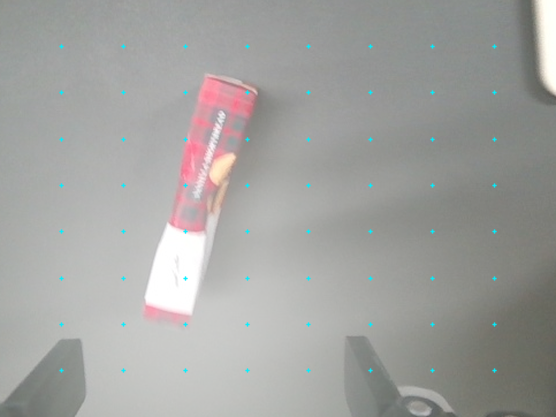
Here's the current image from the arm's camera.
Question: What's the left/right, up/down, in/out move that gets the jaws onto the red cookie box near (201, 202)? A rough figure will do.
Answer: Left: 20 millimetres, up: 18 millimetres, forward: 186 millimetres

